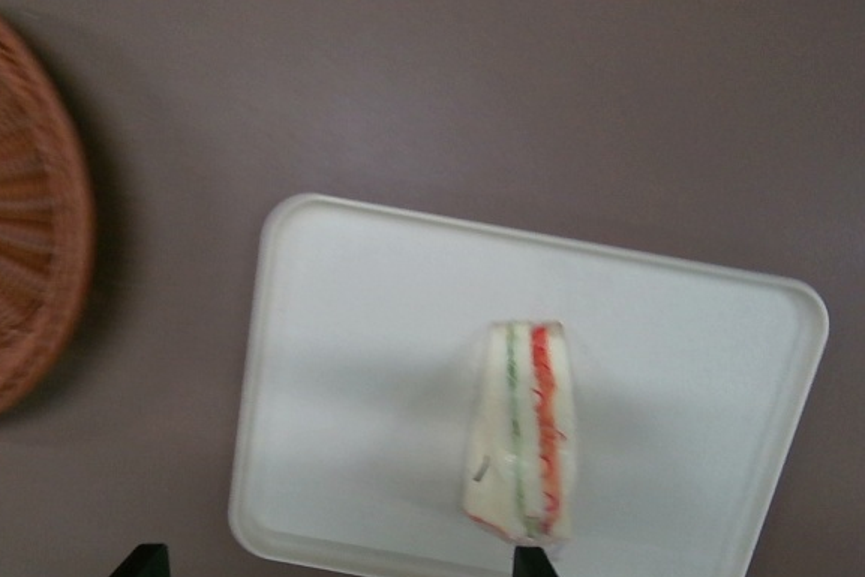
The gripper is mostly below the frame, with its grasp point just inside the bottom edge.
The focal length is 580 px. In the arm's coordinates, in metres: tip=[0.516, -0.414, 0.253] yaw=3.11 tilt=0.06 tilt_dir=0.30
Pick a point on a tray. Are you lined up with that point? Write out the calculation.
Tray: at (696, 357)
Spot straight below the gripper: (388, 375)
Offset right in the image ~ 0.211 m
Offset up in the image ~ 0.013 m
Image right, in the arm's axes = (cos(yaw), sin(yaw)) = (cos(3.11), sin(3.11)) = (-1.000, 0.032)
Image up, in the arm's axes = (-sin(yaw), cos(yaw)) = (-0.032, -1.000)
Move = offset right * image right + offset up * image up = 0.211 * (-1.000, 0.032) + 0.013 * (-0.032, -1.000) = (-0.211, -0.006) m
New position = tip + move = (0.516, -0.414) + (-0.211, -0.006) = (0.305, -0.420) m
Length of the move = sqrt((-0.211)**2 + (-0.006)**2) = 0.211 m
Lined up (within 0.02 m)? 0.211 >= 0.02, so no
